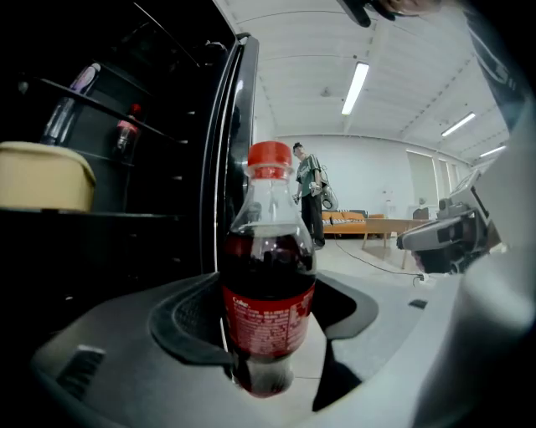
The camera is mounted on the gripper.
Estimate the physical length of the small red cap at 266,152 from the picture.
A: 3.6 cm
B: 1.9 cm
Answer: A
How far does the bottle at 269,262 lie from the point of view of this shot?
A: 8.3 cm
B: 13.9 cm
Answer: A
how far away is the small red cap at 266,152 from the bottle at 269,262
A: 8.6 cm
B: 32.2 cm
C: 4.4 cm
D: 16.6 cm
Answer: A
